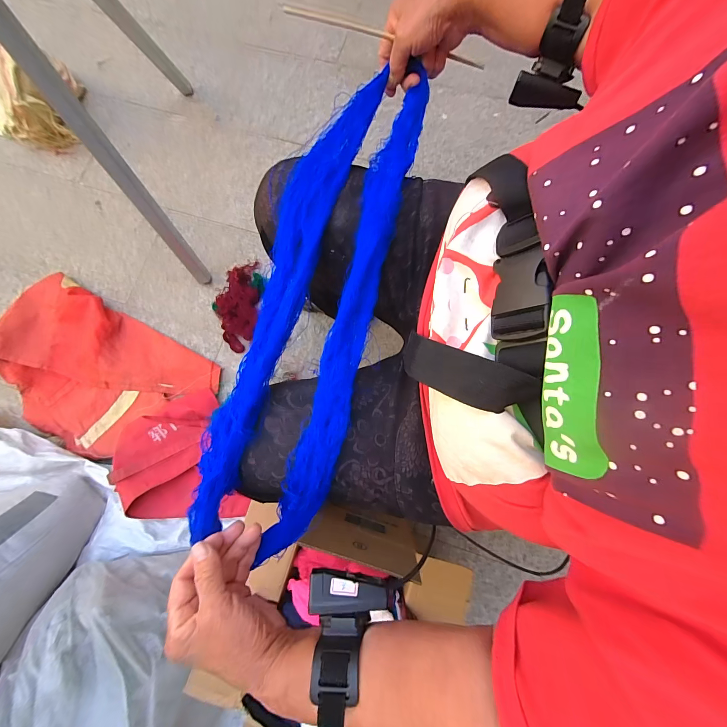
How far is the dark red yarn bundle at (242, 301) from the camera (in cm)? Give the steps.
Edges: (257, 261), (234, 352)
Actual span: about 25.0 cm
Apparent span = sqrt((257 - 234)^2 + (352 - 261)^2) = 94 px
Focal length: about 320 px
Depth = focal length * actual span / apparent span = 320 * 25.0 / 94 = 85.1 cm
